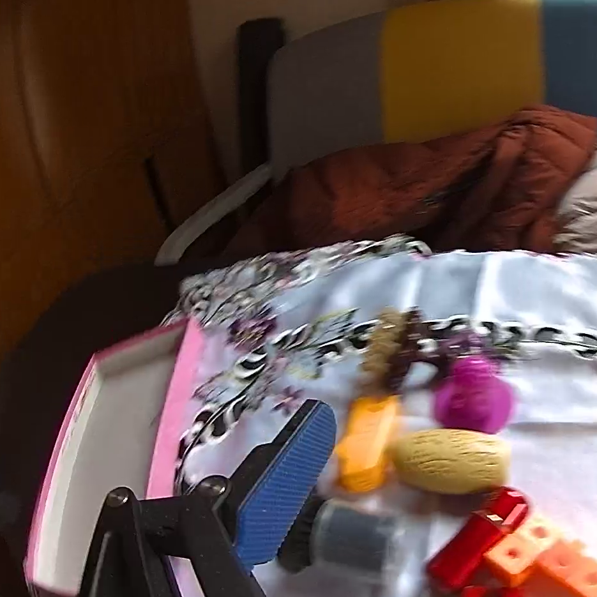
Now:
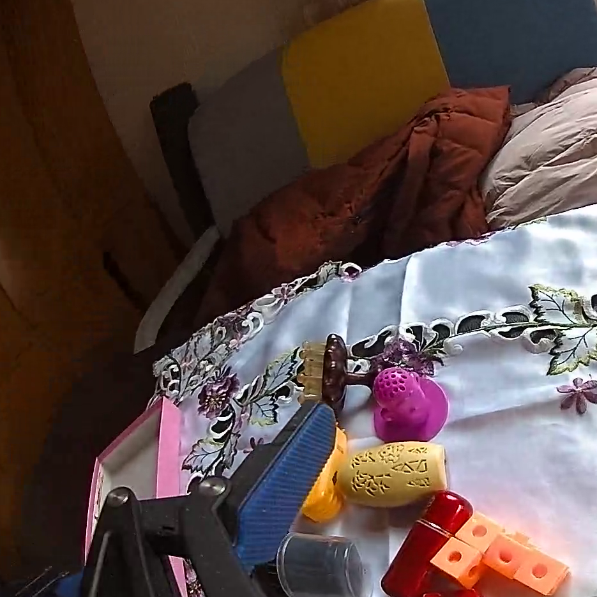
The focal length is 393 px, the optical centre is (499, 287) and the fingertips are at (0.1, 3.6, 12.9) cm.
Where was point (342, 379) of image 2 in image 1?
[416, 353]
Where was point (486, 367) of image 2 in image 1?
[556, 379]
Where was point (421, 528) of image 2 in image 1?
[478, 519]
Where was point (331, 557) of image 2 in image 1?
[382, 534]
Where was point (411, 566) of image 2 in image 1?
[462, 555]
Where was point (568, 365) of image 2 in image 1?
out of view
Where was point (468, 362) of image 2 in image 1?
[539, 370]
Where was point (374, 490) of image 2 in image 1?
[431, 473]
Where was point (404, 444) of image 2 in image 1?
[469, 433]
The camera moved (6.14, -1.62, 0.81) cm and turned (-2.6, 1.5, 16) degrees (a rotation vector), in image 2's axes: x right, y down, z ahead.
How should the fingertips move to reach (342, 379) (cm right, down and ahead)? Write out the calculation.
Match in image 1: (416, 353)
Lens distortion: too large to triangulate
Estimated depth ≈ 26.1 cm
Right of the camera ≈ -11.3 cm
Down from the camera ≈ 6.6 cm
Offset = (right, down, depth) - fingertips = (-11.3, 6.6, 26.1) - (0.1, 3.6, 12.9) = (-11.4, 3.0, 13.2) cm
Would the fingertips close on that exact spot? no
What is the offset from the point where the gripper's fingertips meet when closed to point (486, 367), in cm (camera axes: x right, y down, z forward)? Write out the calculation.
Match in image 1: (556, 379)
Lens distortion: small
Corrected for the turn = (556, 379) rotated by (2.6, -1.5, -16) degrees = (566, 343)
Shift in x = 566 - 486 = 80 px
Pixels from centre = 566 - 499 = 67 px
Depth = (focal length · move right - pixels from centre · move ahead) / shift = (393 · 6.14 - 67 · 0.81) / 80 = (2413.02 - 54.27) / 80 = 2358.75 / 80 = 29.5 cm
Right of the camera = (x - centre x) · depth / focal length = (486 - 499) · 29.5 / 393 = -1.0 cm
Down from the camera = (y - centre y) · depth / focal length = (367 - 287) · 29.5 / 393 = 6.0 cm
Offset = (right, down, depth) - fingertips = (-1.0, 6.0, 29.5) - (0.1, 3.6, 12.9) = (-1.1, 2.4, 16.6) cm
Would the fingertips close on that exact spot? no
